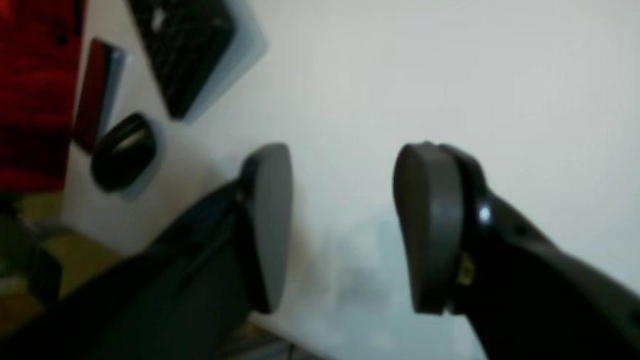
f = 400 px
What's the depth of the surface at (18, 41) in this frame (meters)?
Its depth is about 0.896 m.
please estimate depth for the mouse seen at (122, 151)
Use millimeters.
442 mm or so.
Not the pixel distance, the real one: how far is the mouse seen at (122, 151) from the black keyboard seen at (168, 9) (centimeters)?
I get 15.3 cm.
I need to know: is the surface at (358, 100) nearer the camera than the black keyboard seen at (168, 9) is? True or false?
True
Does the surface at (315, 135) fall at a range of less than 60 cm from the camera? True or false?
True
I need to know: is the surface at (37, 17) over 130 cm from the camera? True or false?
False
